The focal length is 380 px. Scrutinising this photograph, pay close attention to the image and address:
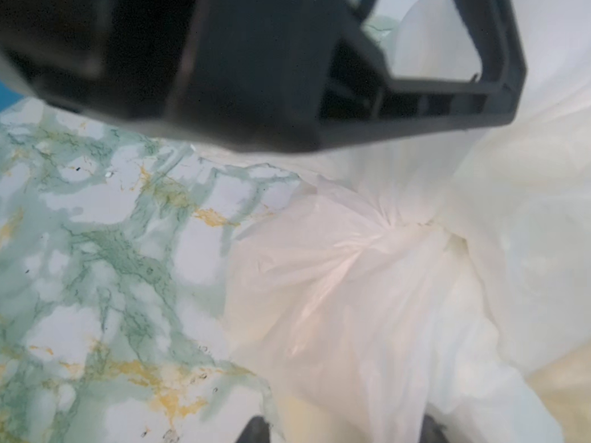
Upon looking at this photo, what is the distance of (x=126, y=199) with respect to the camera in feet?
0.990

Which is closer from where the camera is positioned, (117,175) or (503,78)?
(503,78)

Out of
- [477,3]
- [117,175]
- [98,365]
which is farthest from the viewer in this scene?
[117,175]

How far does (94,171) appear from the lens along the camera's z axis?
325 mm

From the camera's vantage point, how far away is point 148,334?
0.238 metres

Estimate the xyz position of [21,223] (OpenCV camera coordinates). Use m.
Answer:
(-0.202, 0.001, 0.312)

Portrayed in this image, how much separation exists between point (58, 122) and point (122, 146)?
84 mm

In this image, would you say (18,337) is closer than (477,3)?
No

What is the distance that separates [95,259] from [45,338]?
52mm

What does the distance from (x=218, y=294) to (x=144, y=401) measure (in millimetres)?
64

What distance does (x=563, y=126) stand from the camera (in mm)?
107

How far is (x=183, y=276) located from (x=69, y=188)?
0.137 m

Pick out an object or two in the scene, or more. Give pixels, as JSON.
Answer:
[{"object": "knot", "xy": [417, 228]}]

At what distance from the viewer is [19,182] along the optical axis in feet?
1.111

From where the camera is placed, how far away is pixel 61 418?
0.225 m

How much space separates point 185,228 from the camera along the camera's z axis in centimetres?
27.3

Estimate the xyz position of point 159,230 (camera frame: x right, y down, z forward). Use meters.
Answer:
(-0.091, 0.006, 0.278)

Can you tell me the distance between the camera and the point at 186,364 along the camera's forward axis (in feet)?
0.730
